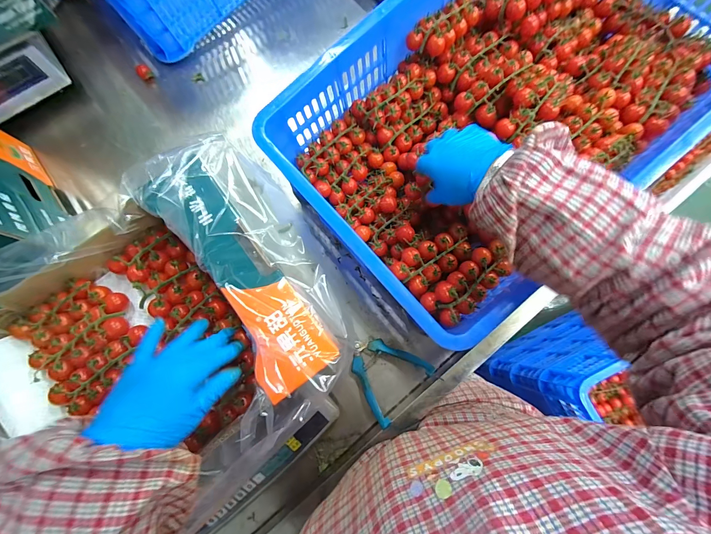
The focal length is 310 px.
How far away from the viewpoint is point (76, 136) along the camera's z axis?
60.3cm

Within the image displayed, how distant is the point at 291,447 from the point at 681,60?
74.1 cm

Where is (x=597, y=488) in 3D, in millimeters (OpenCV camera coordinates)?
(117, 107, 148)

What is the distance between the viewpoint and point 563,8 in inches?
18.08

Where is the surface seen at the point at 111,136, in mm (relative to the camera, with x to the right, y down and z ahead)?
(-479, -256, 600)

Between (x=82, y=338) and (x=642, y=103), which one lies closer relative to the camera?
(x=82, y=338)

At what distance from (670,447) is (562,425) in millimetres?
61

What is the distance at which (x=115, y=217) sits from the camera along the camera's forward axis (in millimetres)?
358

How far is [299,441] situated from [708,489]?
1.331 feet

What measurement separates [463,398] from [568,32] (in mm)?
576

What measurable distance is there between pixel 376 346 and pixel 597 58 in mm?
531

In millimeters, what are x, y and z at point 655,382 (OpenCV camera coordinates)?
(221, 85, 225)

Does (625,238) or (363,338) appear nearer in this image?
(625,238)

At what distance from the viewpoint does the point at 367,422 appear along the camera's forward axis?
47.5 cm

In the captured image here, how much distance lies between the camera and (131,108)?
61.4cm

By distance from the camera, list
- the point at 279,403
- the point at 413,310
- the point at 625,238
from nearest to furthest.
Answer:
the point at 625,238 → the point at 279,403 → the point at 413,310

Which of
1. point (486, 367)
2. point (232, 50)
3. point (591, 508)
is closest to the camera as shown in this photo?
point (591, 508)

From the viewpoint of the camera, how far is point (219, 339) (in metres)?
0.33

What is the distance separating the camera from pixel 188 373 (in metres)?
0.28

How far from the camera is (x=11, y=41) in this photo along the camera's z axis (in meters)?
0.51

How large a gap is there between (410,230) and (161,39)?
60.2 cm

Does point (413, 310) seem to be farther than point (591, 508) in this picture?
Yes

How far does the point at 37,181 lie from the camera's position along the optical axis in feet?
1.76
